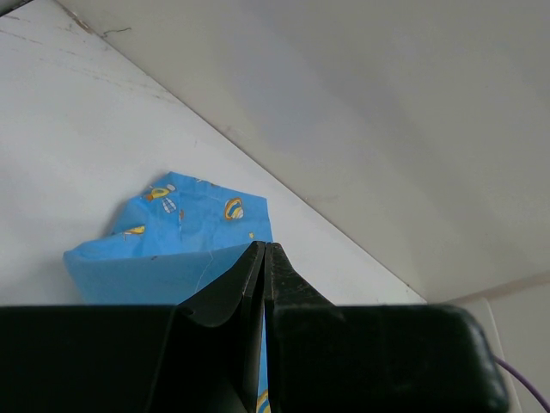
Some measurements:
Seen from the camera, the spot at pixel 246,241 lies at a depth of fifty-seven centimetres.
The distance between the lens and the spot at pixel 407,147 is sixty-one centimetres.
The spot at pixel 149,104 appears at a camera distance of fifty-four centimetres.
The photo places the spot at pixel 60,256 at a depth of thirty-six centimetres.
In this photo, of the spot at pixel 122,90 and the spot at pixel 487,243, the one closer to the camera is the spot at pixel 122,90.
